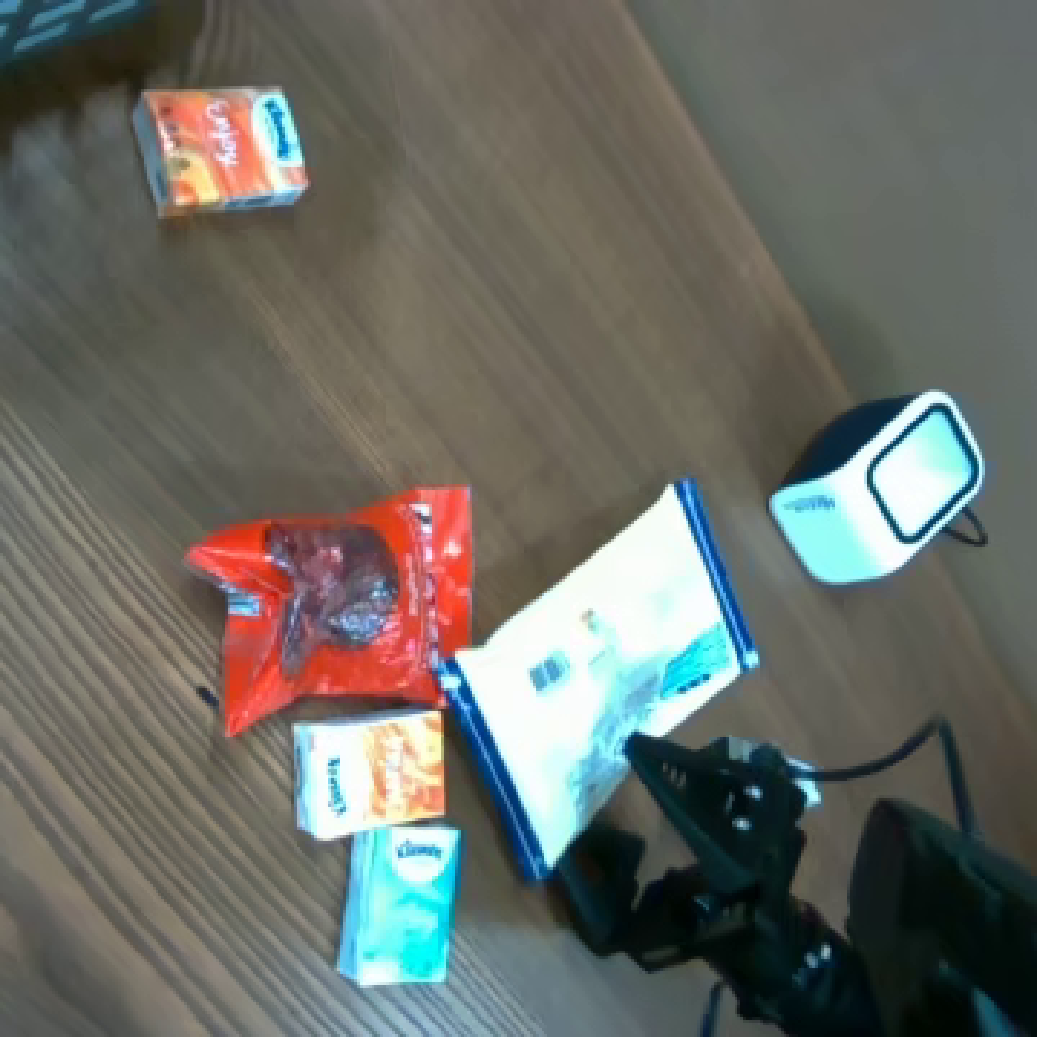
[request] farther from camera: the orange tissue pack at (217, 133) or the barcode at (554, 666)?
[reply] The barcode
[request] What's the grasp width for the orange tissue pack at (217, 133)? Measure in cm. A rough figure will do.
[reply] Roughly 7 cm
